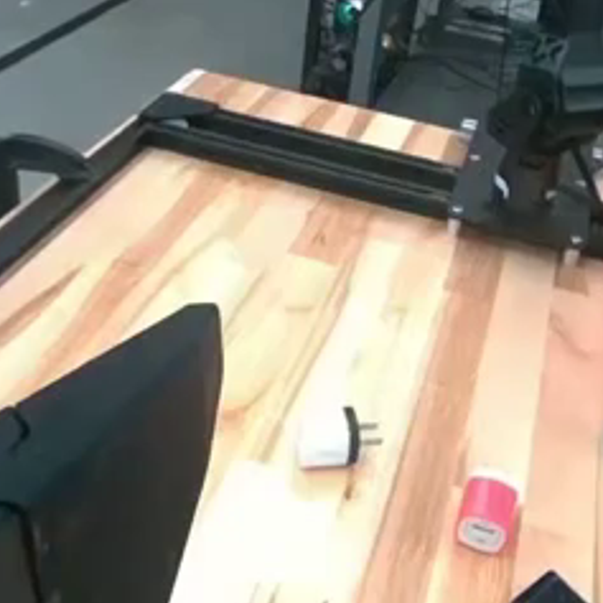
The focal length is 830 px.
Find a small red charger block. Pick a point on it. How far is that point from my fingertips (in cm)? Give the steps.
Where the fingertips would meet: at (447, 337), depth ≈ 11.0 cm
Small red charger block: at (487, 512), depth ≈ 46.0 cm
Ahead = object depth - fingertip depth = 46.0 - 11.0 = 35.0 cm
Right of the fingertips ≈ 5.5 cm
Down from the fingertips ≈ 16.0 cm
Total distance = √(ahead² + right² + down²) = √(35.0² + 5.5² + 16.0²) = 38.9 cm
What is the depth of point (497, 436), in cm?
55.0
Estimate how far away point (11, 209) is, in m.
0.728
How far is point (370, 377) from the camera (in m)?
0.583
